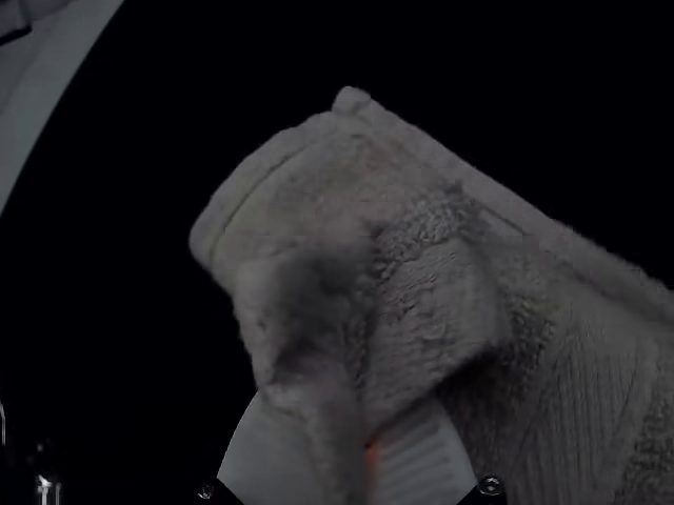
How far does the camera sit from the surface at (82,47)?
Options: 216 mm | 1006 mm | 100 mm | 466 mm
466 mm
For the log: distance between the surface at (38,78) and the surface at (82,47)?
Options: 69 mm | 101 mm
101 mm
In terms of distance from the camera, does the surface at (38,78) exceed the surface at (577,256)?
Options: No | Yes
Yes
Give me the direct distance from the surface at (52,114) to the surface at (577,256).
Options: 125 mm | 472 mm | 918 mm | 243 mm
472 mm
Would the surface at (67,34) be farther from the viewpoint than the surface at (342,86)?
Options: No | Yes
Yes
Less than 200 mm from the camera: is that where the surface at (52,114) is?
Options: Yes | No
No
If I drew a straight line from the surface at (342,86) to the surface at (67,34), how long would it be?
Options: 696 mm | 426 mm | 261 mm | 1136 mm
426 mm
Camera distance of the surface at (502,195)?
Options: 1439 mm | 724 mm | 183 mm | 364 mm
183 mm
